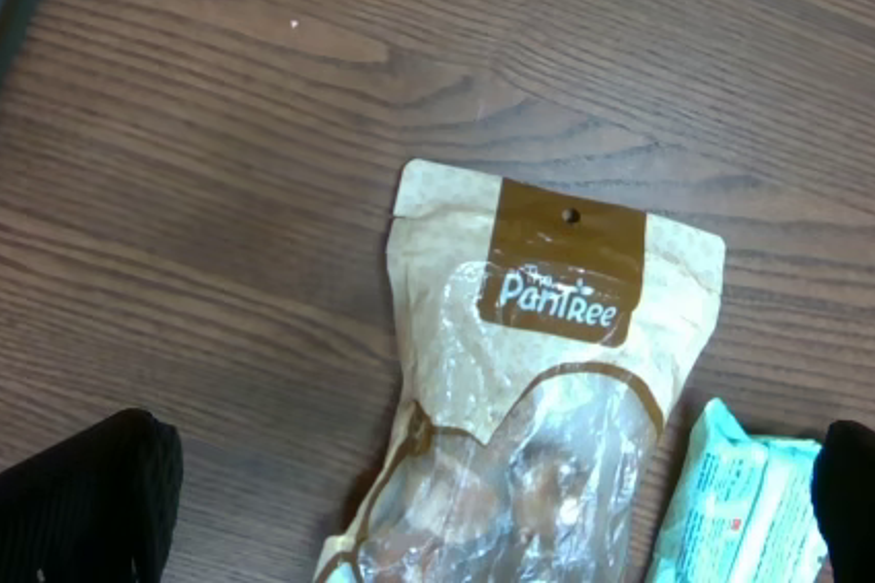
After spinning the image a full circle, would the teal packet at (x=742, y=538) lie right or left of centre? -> Right
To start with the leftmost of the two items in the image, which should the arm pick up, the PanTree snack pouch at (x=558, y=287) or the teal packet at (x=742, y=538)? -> The PanTree snack pouch
